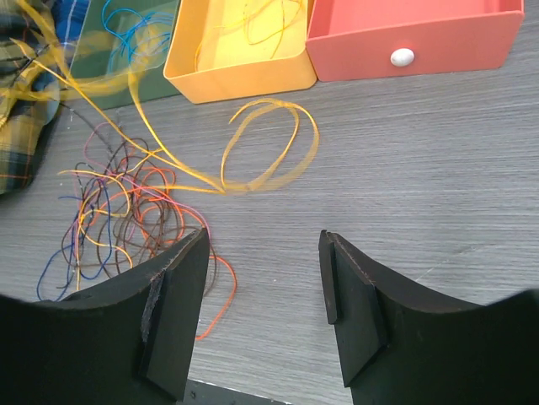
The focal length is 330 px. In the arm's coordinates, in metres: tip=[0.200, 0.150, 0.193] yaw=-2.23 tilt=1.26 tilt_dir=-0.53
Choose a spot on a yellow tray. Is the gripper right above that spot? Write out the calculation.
Yellow tray: at (234, 69)
Going straight down, the gripper lands at: (341, 285)
Offset right in the picture ≈ -0.091 m
Offset up in the picture ≈ 0.233 m
Picture right, in the arm's axes = (cos(yaw), sin(yaw)) = (cos(-2.23), sin(-2.23)) = (-0.612, -0.790)
Picture up, in the arm's axes = (-sin(yaw), cos(yaw)) = (0.790, -0.612)
Move = offset right · picture right + offset up · picture up = -0.091 · (-0.612, -0.790) + 0.233 · (0.790, -0.612) = (0.240, -0.071) m
Goal = tip + move = (0.200, 0.150) + (0.240, -0.071) = (0.440, 0.079) m
Distance to move = √(0.240² + (-0.071)²) = 0.250 m
Lined up (within 0.02 m)? 0.250 ≥ 0.02, so no
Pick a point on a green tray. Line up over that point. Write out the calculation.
Green tray: at (154, 86)
Going straight down, the gripper lands at: (341, 285)
Offset right in the picture ≈ -0.227 m
Offset up in the picture ≈ 0.269 m
Picture right, in the arm's axes = (cos(yaw), sin(yaw)) = (cos(-2.23), sin(-2.23)) = (-0.612, -0.790)
Picture up, in the arm's axes = (-sin(yaw), cos(yaw)) = (0.790, -0.612)
Move = offset right · picture right + offset up · picture up = -0.227 · (-0.612, -0.790) + 0.269 · (0.790, -0.612) = (0.351, 0.015) m
Goal = tip + move = (0.200, 0.150) + (0.351, 0.015) = (0.551, 0.165) m
Distance to move = √(0.351² + 0.015²) = 0.351 m
Lined up before moving (within 0.02 m)? 0.351 ≥ 0.02, so no
